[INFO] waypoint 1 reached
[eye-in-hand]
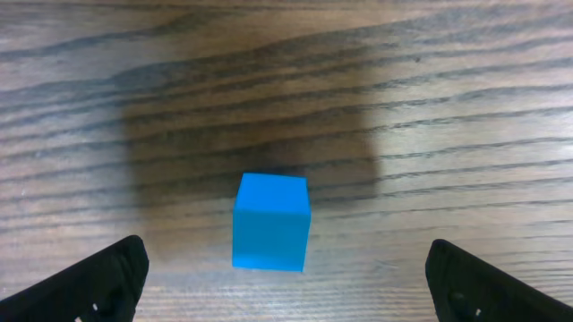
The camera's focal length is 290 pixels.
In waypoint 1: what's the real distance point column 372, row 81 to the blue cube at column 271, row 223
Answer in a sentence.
My estimate is 6.1 centimeters.
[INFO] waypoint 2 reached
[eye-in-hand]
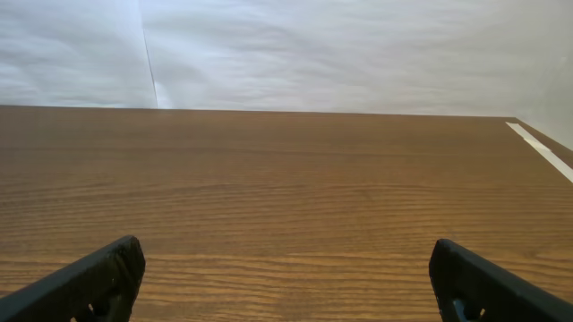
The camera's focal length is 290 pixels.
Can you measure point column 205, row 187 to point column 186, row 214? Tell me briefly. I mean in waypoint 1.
1.6 centimeters or so.
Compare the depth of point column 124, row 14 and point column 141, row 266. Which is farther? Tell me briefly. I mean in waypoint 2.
Farther: point column 124, row 14
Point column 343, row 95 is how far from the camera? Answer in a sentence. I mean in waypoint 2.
I'd estimate 62.5 centimeters.
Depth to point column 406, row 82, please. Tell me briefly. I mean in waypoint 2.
About 61.4 centimeters.
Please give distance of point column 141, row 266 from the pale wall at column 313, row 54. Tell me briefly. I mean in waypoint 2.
55.0 centimeters
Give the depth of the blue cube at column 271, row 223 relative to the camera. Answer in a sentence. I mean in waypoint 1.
I'd say 9.6 centimeters.
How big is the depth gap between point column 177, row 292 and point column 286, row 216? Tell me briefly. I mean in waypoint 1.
by 4.7 centimeters
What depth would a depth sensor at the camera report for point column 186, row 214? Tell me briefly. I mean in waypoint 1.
12.5 centimeters, roughly.
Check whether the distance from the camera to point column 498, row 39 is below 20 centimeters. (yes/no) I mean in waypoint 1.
yes
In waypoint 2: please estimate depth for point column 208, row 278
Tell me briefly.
About 28.4 centimeters.
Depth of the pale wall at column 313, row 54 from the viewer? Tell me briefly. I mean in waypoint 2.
Roughly 57.5 centimeters.
